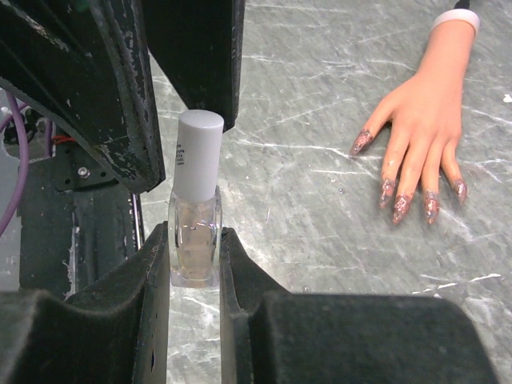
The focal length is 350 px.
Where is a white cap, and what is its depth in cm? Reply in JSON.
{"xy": [202, 123], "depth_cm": 11.4}
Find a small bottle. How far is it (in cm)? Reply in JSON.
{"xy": [194, 208], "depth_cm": 12.5}
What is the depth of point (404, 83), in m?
0.38
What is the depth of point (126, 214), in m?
0.37
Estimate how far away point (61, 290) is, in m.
0.33
